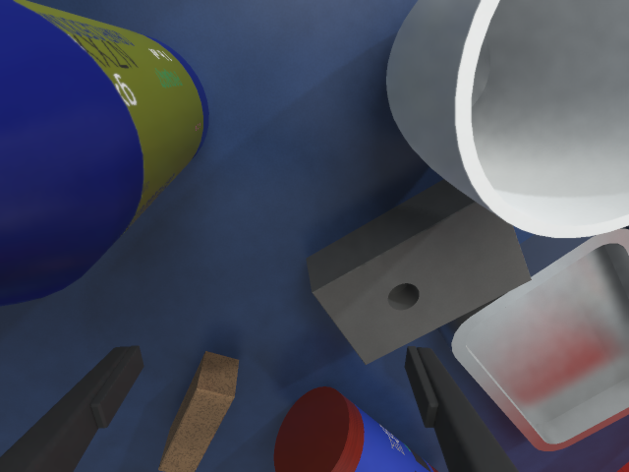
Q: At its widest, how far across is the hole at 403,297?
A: 0.6 inches
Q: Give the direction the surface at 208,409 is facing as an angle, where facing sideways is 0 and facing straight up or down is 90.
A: 90 deg
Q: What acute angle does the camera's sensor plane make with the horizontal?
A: 26 deg
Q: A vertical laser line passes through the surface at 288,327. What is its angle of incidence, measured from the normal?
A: 0 deg
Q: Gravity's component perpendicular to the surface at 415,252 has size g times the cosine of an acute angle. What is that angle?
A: 0 deg
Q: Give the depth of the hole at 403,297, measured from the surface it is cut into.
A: 0.6 inches
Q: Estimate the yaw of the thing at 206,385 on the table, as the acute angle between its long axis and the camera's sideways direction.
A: 64 deg
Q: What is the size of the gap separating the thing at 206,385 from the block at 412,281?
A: 2.9 inches
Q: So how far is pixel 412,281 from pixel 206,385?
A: 5.0 inches
